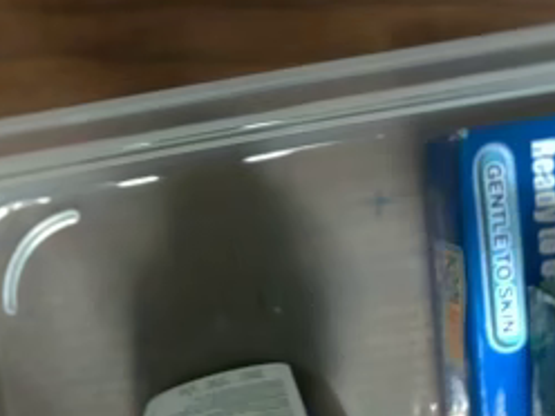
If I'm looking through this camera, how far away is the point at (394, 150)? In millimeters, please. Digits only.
188

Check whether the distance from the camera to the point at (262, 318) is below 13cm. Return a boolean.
false

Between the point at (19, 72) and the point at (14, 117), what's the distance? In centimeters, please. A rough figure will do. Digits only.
1

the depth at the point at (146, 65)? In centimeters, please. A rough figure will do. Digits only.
18

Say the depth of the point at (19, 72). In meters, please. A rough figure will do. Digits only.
0.18

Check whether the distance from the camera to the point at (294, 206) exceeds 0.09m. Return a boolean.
true

